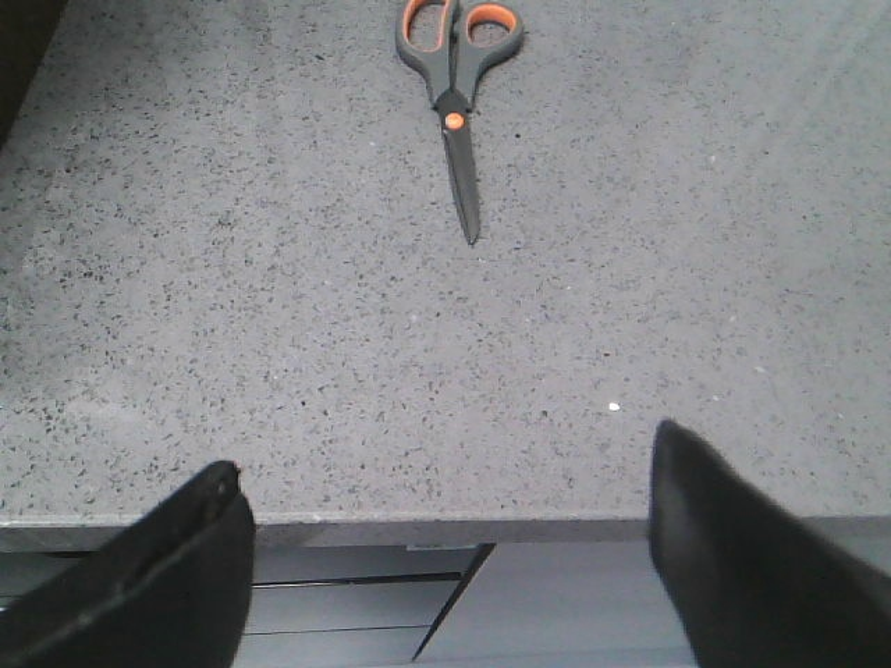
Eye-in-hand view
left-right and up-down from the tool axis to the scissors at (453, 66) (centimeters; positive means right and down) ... 0.2, -6.8
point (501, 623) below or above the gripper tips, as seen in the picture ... below
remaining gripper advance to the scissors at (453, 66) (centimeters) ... 33.5
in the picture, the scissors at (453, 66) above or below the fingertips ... above
